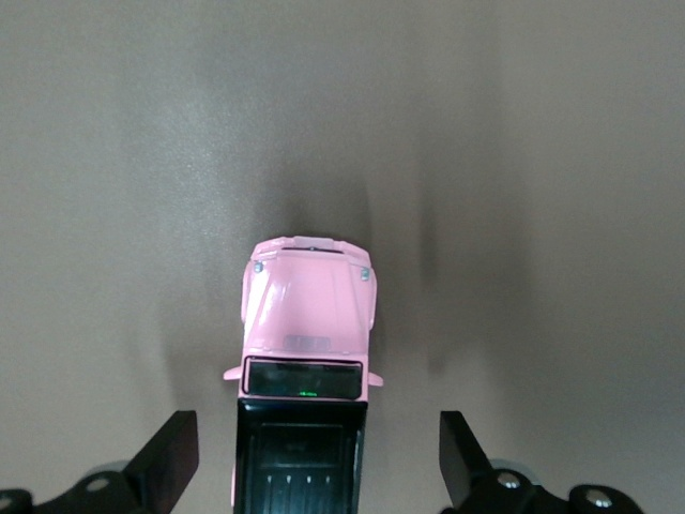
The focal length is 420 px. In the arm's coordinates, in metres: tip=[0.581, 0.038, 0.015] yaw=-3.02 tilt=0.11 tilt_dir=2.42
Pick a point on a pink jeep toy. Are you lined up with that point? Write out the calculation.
Pink jeep toy: pixel (305, 379)
Going straight down, the gripper lands at: (319, 418)
Offset right in the image ≈ -0.005 m
Offset up in the image ≈ 0.025 m
Image right, in the arm's axes = (cos(yaw), sin(yaw)) = (cos(-3.02), sin(-3.02)) = (-0.993, -0.121)
Image up, in the arm's axes = (-sin(yaw), cos(yaw)) = (0.121, -0.993)
Move = offset right · image right + offset up · image up = -0.005 · (-0.993, -0.121) + 0.025 · (0.121, -0.993) = (0.008, -0.024) m
Target = tip + move = (0.581, 0.038) + (0.008, -0.024) = (0.589, 0.014) m
Distance to move = √(0.008² + (-0.024)²) = 0.025 m
Lined up (within 0.02 m)? 0.025 ≥ 0.02, so no
